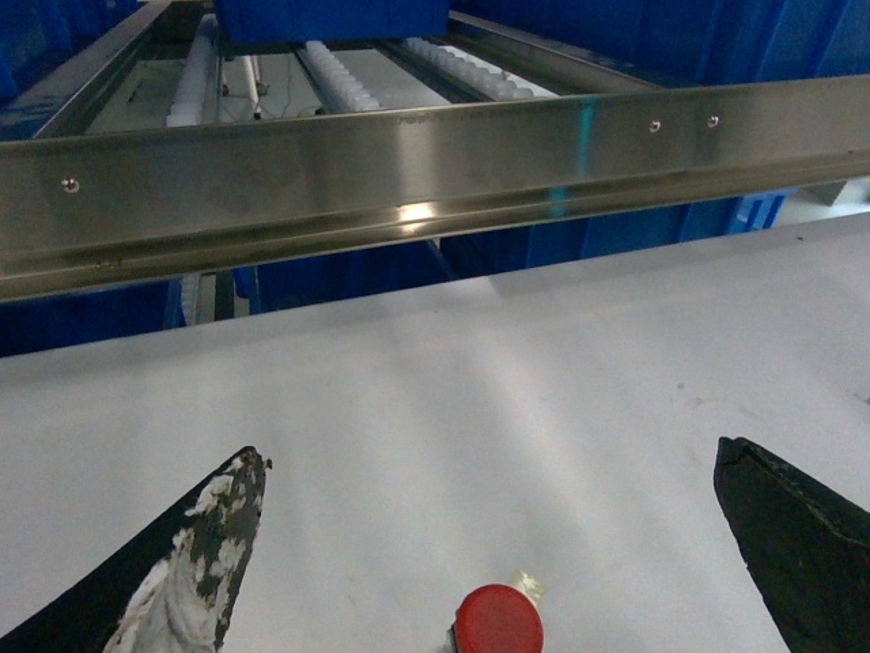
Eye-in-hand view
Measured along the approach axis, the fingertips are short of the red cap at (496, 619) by 2.5 inches.
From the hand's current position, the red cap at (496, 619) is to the right.
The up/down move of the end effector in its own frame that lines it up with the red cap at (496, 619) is 5.9 inches down.
